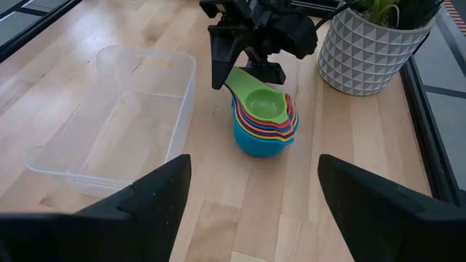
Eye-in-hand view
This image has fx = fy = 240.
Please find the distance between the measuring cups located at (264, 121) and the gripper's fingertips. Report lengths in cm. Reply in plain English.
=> The measuring cups located at (264, 121) lie roughly 18.1 centimeters from the fingertips.
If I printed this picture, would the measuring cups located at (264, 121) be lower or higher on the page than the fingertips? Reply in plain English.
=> The measuring cups located at (264, 121) is higher in the picture.
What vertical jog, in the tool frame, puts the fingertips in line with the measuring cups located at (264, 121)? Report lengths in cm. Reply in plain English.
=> The TCP, moving up or down in the tool frame to center on the measuring cups located at (264, 121), needs to go 3.5 centimeters down.
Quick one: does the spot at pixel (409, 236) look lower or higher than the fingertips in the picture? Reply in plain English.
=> In the picture, the spot at pixel (409, 236) appears lower than the fingertips.
